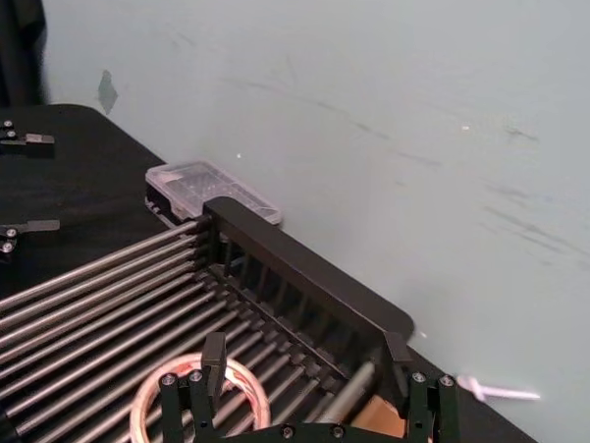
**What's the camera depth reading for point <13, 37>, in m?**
around 0.731 meters

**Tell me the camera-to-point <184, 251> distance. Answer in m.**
around 0.365 meters

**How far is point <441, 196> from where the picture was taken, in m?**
around 0.330 meters

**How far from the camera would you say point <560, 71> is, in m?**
around 0.252 meters

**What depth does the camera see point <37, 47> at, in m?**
around 0.803 meters

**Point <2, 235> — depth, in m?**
around 0.237 meters

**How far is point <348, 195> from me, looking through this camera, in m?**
around 0.395 meters

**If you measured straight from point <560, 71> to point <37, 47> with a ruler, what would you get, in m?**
around 0.938 meters

